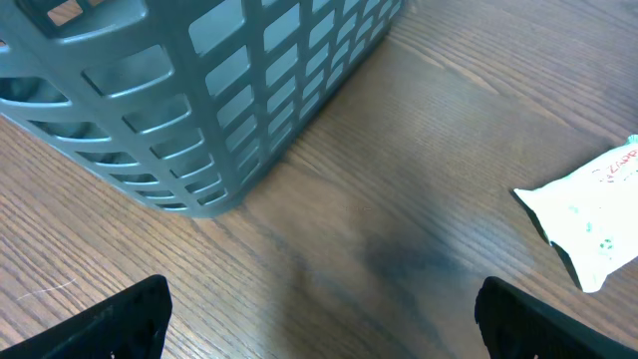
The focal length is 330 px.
to reach the packet at [583, 205] do the jaws go right?
Answer: Yes.
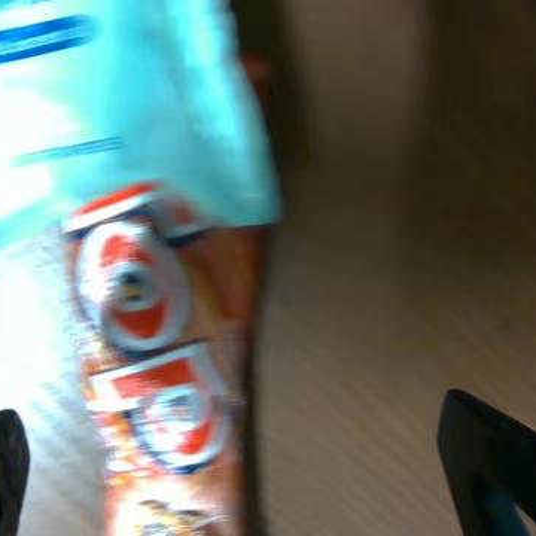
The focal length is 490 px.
to reach the large snack bag at [161, 267] do the jaws go right?
Answer: No.
